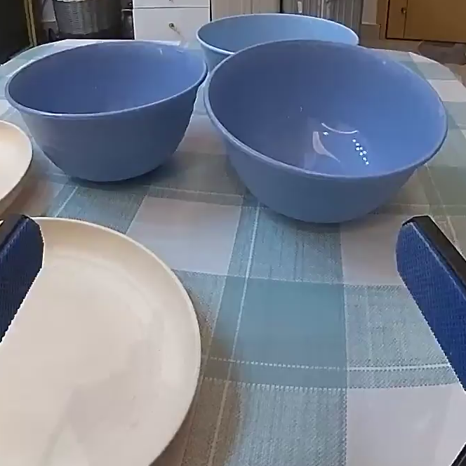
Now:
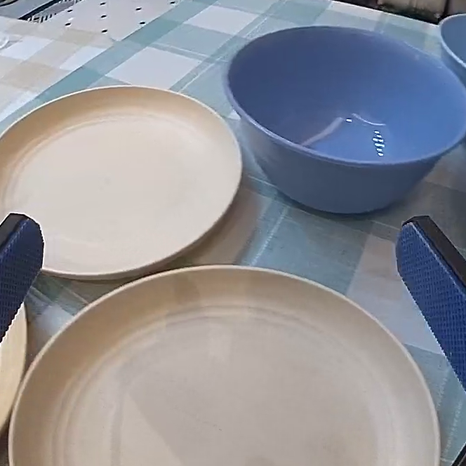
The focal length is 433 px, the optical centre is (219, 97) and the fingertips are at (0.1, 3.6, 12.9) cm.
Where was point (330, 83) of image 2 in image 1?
[99, 82]
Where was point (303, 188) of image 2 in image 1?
[78, 161]
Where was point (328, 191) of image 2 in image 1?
[95, 157]
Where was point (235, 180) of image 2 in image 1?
[25, 166]
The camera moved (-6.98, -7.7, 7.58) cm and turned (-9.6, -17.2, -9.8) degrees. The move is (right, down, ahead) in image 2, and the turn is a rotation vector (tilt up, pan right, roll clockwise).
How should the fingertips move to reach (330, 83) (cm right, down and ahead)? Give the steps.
Match in image 1: (99, 82)
Lens distortion: small
Corrected for the turn = (99, 82) rotated by (9.6, 17.2, 9.8) degrees = (241, 1)
Parallax in x = 241 - 330 = -89 px
Pixels from centre = 241 - 219 = 22 px
Depth = (focal length · move right - pixels from centre · move ahead) / parallax = (433 · (-6.98) - 22 · 7.58) / (-89) = (-3022.34 - 166.76) / (-89) = -3189.1 / (-89) = 35.8 cm
Right of the camera ≈ 9.4 cm
Down from the camera ≈ -1.2 cm
From the fingertips = (right, down, depth) - fingertips = (9.4, -1.2, 35.8) - (0.1, 3.6, 12.9) = (9.3, -4.8, 22.9) cm
Between the fingers? no
